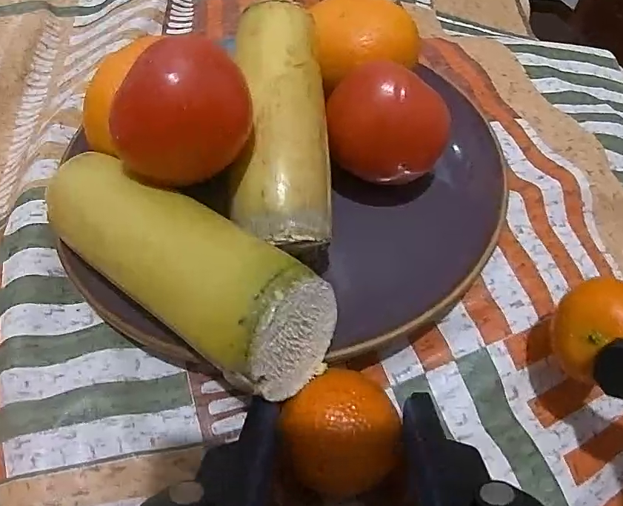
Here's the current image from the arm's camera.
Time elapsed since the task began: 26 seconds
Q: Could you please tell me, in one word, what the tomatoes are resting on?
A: Plate
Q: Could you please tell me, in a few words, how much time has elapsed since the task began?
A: 26 seconds
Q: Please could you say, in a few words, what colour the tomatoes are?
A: Bright red
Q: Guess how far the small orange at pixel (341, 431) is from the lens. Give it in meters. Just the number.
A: 0.108
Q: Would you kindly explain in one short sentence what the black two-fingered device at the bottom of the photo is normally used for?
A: It is normally used for gripping and picking up objects.
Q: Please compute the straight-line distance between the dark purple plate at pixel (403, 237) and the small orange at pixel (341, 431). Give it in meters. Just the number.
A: 0.085
